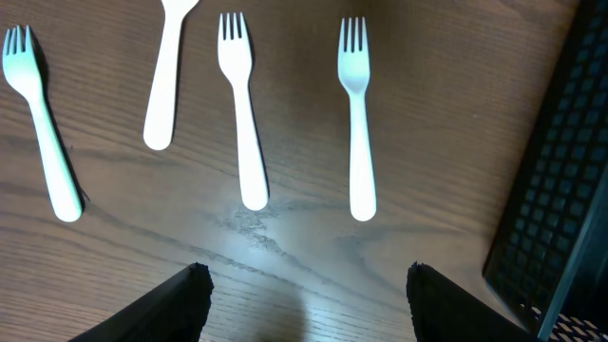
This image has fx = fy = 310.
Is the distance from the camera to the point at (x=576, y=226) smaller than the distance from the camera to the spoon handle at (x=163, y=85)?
yes
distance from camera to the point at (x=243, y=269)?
Somewhere near 27.2 cm.
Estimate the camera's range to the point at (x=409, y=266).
The point at (x=409, y=266) sits about 27.4 cm away.
